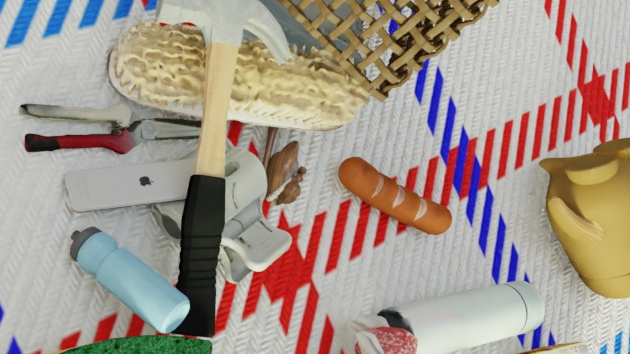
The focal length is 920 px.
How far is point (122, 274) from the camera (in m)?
0.81
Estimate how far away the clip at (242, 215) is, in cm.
92.6
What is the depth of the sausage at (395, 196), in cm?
106.5
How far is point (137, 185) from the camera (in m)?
0.88
